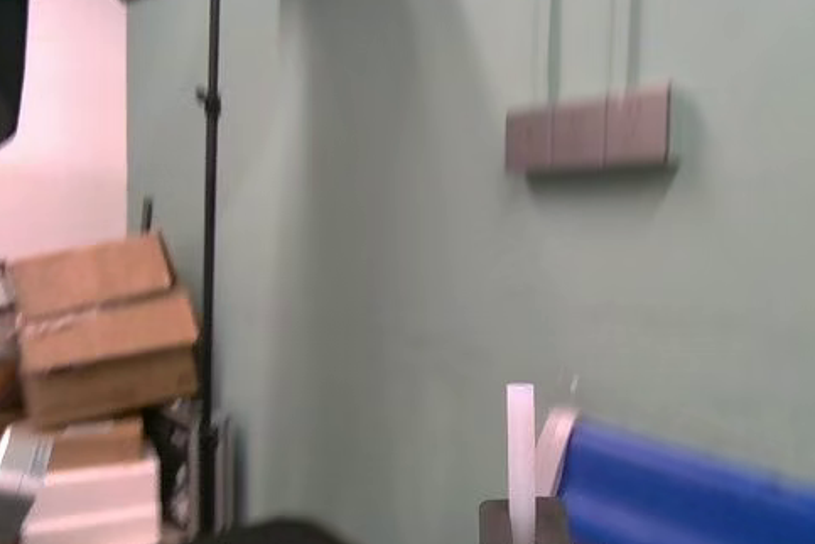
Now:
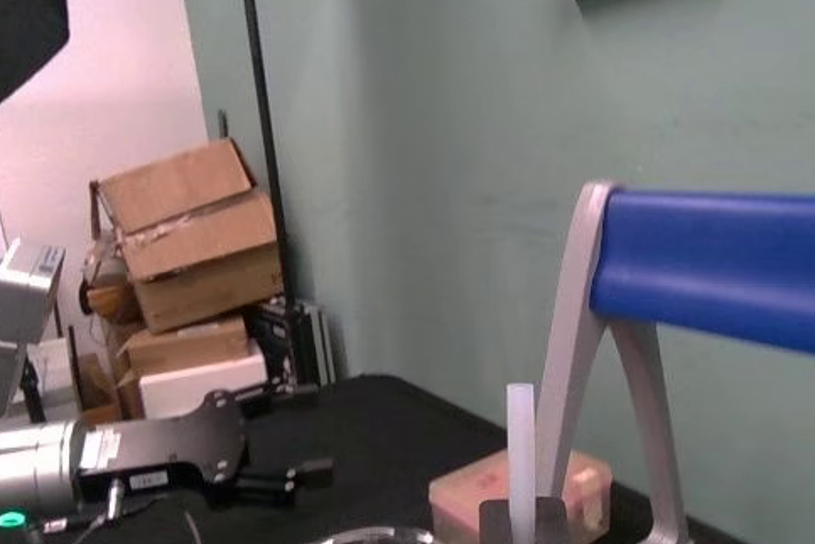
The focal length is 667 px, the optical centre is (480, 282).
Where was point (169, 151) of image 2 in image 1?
[83, 231]
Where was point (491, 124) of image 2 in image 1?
[433, 271]
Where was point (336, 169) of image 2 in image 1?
[265, 282]
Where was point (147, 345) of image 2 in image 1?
hidden
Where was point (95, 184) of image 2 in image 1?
[1, 265]
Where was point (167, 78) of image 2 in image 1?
[94, 158]
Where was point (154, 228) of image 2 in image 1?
[59, 318]
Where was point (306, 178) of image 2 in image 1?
[231, 284]
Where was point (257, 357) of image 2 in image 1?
[150, 465]
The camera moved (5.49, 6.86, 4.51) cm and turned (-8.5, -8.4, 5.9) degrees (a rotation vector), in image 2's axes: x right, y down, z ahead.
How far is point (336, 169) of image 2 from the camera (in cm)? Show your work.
Same point in image 1: (265, 282)
Lens distortion: small
With the camera's turn undone = (265, 282) rotated by (8.5, 8.4, -5.9) degrees = (363, 201)
Shift in y = 201 − 169 = 32 px
Pixels from centre = 201 − 282 = -81 px
Depth = (focal length × move down − pixels from centre × move ahead) / shift = (667 × 6.86 − (-81) × 4.51) / 32 = (4575.62 − (-365.31)) / 32 = 4940.93 / 32 = 154.4 cm
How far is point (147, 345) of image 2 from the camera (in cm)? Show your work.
Same point in image 1: hidden, so can't triangulate
Depth ≈ 163.1 cm
